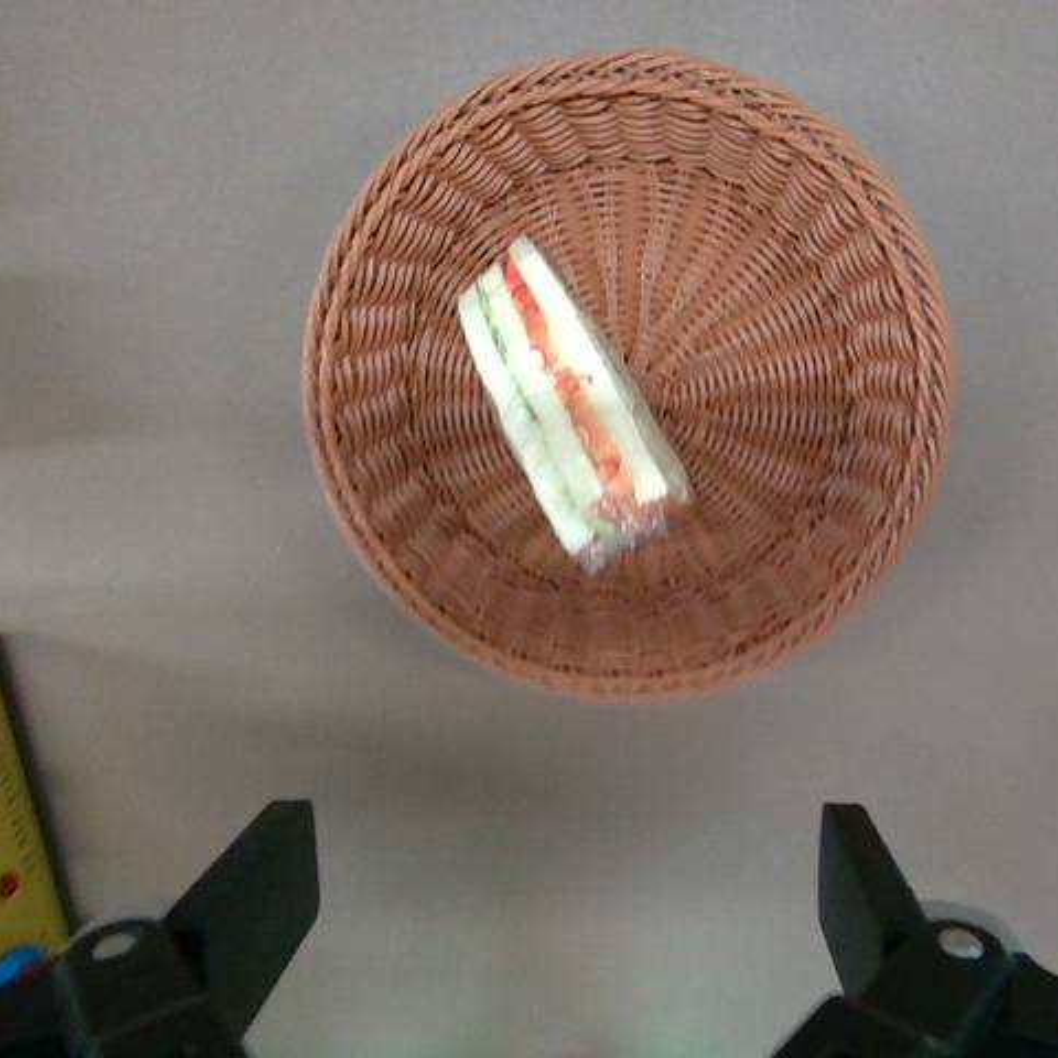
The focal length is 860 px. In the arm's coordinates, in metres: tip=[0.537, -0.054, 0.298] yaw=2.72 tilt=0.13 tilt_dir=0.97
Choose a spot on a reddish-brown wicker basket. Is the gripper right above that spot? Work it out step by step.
Reddish-brown wicker basket: pixel (748, 258)
Where the gripper would land: (614, 546)
Gap right in the image ≈ 0.061 m
Gap up in the image ≈ 0.106 m
Image right, in the arm's axes = (cos(yaw), sin(yaw)) = (cos(2.72), sin(2.72)) = (-0.912, 0.409)
Image up, in the arm's axes = (-sin(yaw), cos(yaw)) = (-0.409, -0.912)
Move = gap right * image right + gap up * image up = 0.061 * (-0.912, 0.409) + 0.106 * (-0.409, -0.912) = (-0.099, -0.072) m
Goal = tip + move = (0.537, -0.054) + (-0.099, -0.072) = (0.438, -0.126) m
Length of the move = sqrt((-0.099)^2 + (-0.072)^2) = 0.122 m
Lined up (within 0.02 m)? 0.122 >= 0.02, so no
